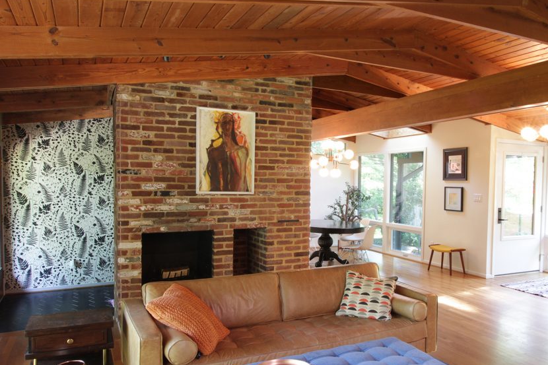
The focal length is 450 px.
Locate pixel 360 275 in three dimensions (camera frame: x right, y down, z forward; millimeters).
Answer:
(761, 821, 3892)

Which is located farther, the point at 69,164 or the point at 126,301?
the point at 69,164

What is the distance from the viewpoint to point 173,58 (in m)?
4.25

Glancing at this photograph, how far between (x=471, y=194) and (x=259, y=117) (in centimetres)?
432

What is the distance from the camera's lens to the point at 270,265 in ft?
16.3

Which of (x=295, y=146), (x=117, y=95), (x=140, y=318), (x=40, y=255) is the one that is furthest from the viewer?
(x=40, y=255)

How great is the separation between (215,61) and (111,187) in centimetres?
337

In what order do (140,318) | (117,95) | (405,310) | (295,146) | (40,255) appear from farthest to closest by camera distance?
(40,255)
(295,146)
(117,95)
(405,310)
(140,318)

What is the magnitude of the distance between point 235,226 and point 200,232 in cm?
44

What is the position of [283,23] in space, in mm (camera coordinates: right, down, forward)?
(79, -1278, 3591)

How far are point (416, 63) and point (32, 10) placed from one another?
3.69m

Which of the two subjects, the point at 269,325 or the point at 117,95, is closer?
the point at 269,325

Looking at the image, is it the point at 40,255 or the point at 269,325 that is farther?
the point at 40,255

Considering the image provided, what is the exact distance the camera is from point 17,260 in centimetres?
642

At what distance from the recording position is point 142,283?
4.69 m

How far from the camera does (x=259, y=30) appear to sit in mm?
3644

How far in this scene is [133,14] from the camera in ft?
9.82

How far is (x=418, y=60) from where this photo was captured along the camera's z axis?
4879 mm

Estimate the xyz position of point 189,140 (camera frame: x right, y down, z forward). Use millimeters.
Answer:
(-850, -428, 4571)

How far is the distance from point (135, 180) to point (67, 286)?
3.29 m

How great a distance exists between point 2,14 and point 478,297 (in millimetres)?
5827

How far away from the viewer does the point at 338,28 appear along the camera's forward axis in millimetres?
3945

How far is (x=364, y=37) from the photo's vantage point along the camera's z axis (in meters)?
4.09
